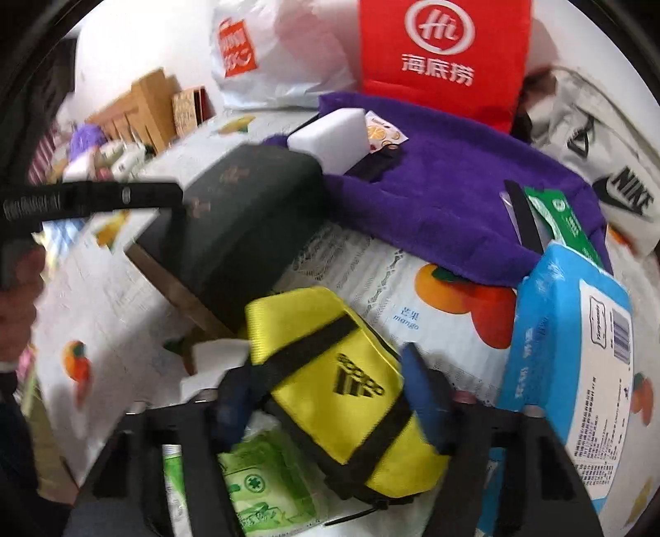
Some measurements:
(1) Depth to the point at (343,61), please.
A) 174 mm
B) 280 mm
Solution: B
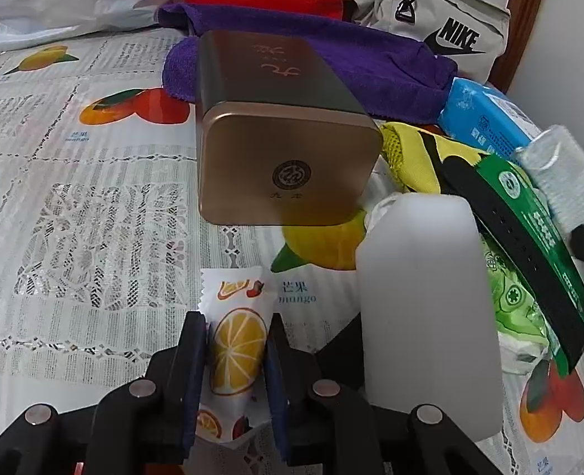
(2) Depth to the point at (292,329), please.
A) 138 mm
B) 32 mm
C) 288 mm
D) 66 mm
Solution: A
